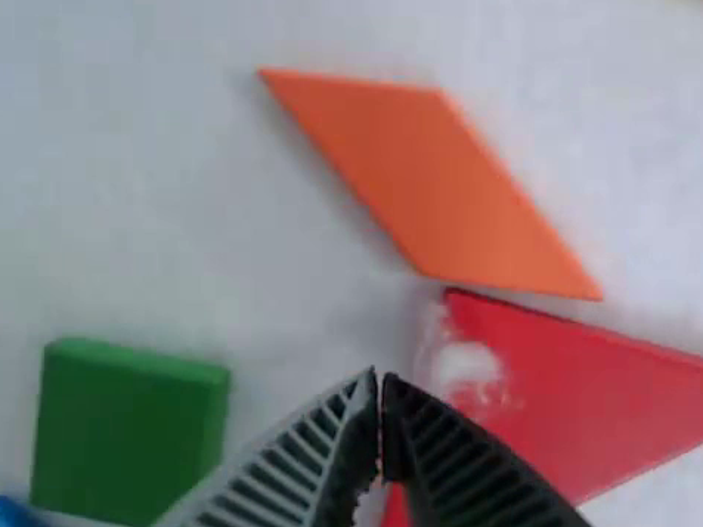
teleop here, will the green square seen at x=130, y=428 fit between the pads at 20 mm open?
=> no
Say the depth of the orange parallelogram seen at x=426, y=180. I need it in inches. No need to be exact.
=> The camera is 5 in from the orange parallelogram seen at x=426, y=180.
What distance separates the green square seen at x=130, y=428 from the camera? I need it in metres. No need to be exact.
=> Estimated at 0.13 m.
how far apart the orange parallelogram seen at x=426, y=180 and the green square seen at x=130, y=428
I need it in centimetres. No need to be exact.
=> Around 8 cm, point to point.
